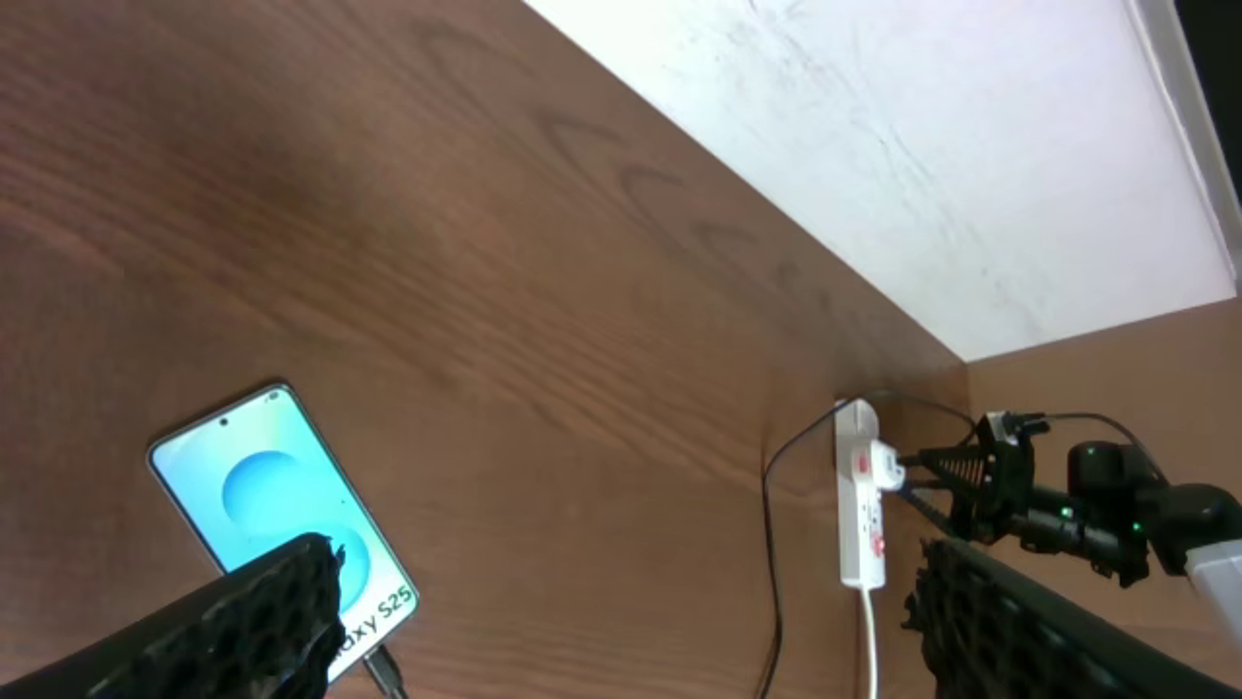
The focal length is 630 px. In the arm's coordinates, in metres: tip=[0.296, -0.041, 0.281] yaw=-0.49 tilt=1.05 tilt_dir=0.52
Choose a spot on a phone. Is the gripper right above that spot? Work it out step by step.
Phone: pixel (247, 468)
Where the gripper would land: (197, 582)
Offset right in the image ≈ 0.008 m
Offset up in the image ≈ 0.053 m
Image right, in the arm's axes = (cos(yaw), sin(yaw)) = (cos(-0.49), sin(-0.49)) = (0.882, -0.471)
Image up, in the arm's axes = (-sin(yaw), cos(yaw)) = (0.471, 0.882)
Move = offset right * image right + offset up * image up = 0.008 * (0.882, -0.471) + 0.053 * (0.471, 0.882) = (0.032, 0.043) m
Goal = tip + move = (0.296, -0.041) + (0.032, 0.043) = (0.328, 0.002) m
Distance to move = sqrt(0.032^2 + 0.043^2) = 0.054 m
Lined up (within 0.02 m)? 0.054 >= 0.02, so no
